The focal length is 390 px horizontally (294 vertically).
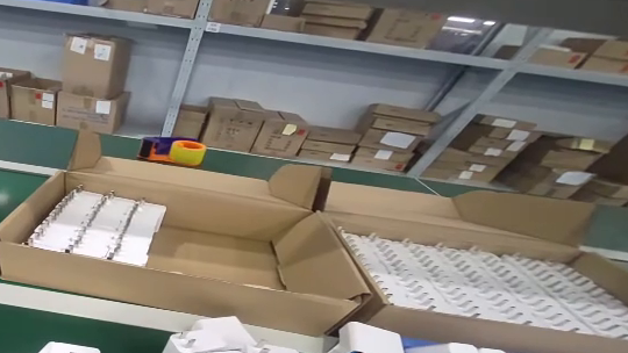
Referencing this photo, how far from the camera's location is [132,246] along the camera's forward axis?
1.440ft

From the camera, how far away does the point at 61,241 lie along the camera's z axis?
1.288 feet

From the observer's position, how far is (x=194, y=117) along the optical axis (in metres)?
3.075

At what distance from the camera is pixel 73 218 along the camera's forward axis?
0.461 m

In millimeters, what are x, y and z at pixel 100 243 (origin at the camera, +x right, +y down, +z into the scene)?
(-235, 93, 429)

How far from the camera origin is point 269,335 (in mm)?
430

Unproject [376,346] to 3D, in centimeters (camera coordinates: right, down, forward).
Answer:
(6.9, 21.6, 41.5)

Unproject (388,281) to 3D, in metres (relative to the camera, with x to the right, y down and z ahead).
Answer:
(0.098, 0.179, 0.587)

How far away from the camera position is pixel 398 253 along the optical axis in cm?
67.9

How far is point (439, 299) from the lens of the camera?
58.8cm

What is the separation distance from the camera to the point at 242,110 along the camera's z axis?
327.2 centimetres

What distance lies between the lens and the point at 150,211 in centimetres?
55.9
